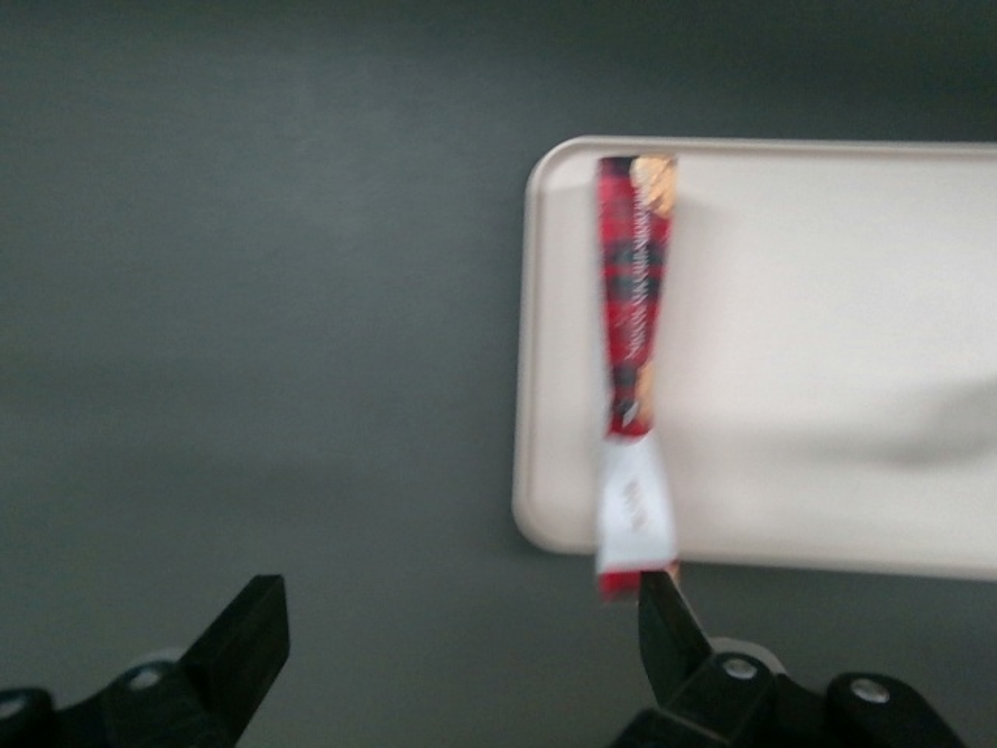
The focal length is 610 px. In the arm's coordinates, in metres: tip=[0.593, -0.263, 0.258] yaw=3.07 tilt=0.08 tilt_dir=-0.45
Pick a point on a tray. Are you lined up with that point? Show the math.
Tray: pixel (826, 314)
Where the gripper would land: (510, 409)
Offset right in the image ≈ 0.203 m
Offset up in the image ≈ 0.063 m
Image right, in the arm's axes = (cos(yaw), sin(yaw)) = (cos(3.07), sin(3.07)) = (-0.997, 0.072)
Image up, in the arm's axes = (-sin(yaw), cos(yaw)) = (-0.072, -0.997)
Move = offset right × image right + offset up × image up = 0.203 × (-0.997, 0.072) + 0.063 × (-0.072, -0.997) = (-0.207, -0.048) m
New position = tip + move = (0.593, -0.263) + (-0.207, -0.048) = (0.386, -0.311) m
Length of the move = √((-0.207)² + (-0.048)²) = 0.212 m
Lined up (within 0.02 m)? 0.212 ≥ 0.02, so no
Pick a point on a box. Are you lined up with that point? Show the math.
Box: pixel (631, 328)
Where the gripper would land: (510, 409)
Offset right in the image ≈ 0.067 m
Offset up in the image ≈ 0.059 m
Image right, in the arm's axes = (cos(yaw), sin(yaw)) = (cos(3.07), sin(3.07)) = (-0.997, 0.072)
Image up, in the arm's axes = (-sin(yaw), cos(yaw)) = (-0.072, -0.997)
Move = offset right × image right + offset up × image up = 0.067 × (-0.997, 0.072) + 0.059 × (-0.072, -0.997) = (-0.071, -0.054) m
New position = tip + move = (0.593, -0.263) + (-0.071, -0.054) = (0.522, -0.317) m
Length of the move = √((-0.071)² + (-0.054)²) = 0.089 m
Lined up (within 0.02 m)? 0.089 ≥ 0.02, so no
